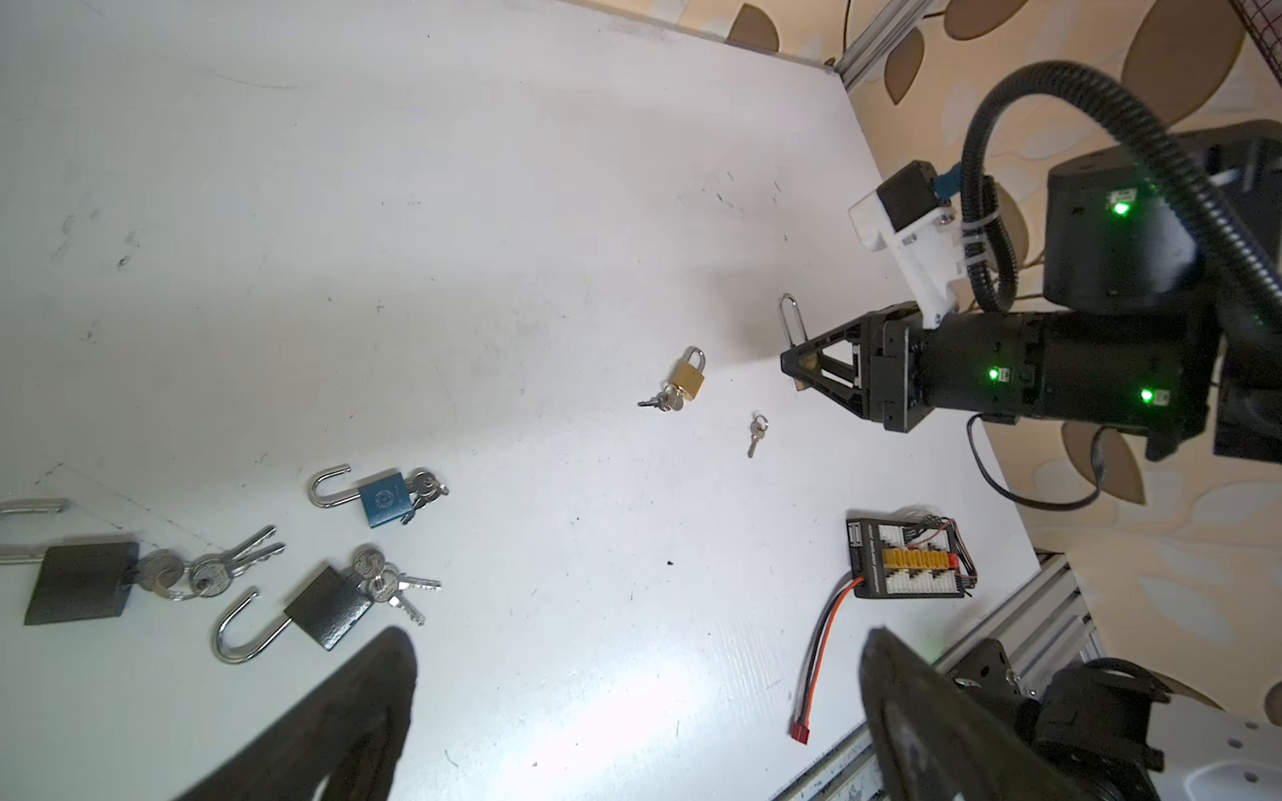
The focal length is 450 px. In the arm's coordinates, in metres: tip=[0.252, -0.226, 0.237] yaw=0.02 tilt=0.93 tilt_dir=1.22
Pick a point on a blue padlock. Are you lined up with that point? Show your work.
Blue padlock: pixel (384, 496)
Where the gripper would land, going straight down: (476, 612)
Error right in the image: about -0.062 m
Error up in the image: about 0.061 m
Image right, in the arm's axes = (cos(yaw), sin(yaw)) = (cos(0.02), sin(0.02)) = (1.000, 0.020)
Image up, in the arm's axes = (-sin(yaw), cos(yaw)) = (-0.020, 1.000)
Move = error right * image right + error up * image up = -0.062 * (1.000, 0.020) + 0.061 * (-0.020, 1.000) = (-0.063, 0.060) m
Goal = tip + move = (0.252, -0.226) + (-0.063, 0.060) = (0.189, -0.166) m
Distance to move = sqrt((-0.063)^2 + 0.060^2) = 0.087 m
Lined up (within 0.02 m)? 0.087 >= 0.02, so no
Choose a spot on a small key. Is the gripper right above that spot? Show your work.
Small key: pixel (758, 421)
Where the gripper would land, going straight down: (476, 612)
Error right in the image: about 0.232 m
Error up in the image: about 0.149 m
Image right, in the arm's axes = (cos(yaw), sin(yaw)) = (cos(0.02), sin(0.02)) = (1.000, 0.020)
Image up, in the arm's axes = (-sin(yaw), cos(yaw)) = (-0.020, 1.000)
Move = error right * image right + error up * image up = 0.232 * (1.000, 0.020) + 0.149 * (-0.020, 1.000) = (0.229, 0.154) m
Goal = tip + move = (0.252, -0.226) + (0.229, 0.154) = (0.481, -0.072) m
Distance to move = sqrt(0.229^2 + 0.154^2) = 0.276 m
Lined up (within 0.02 m)? 0.276 >= 0.02, so no
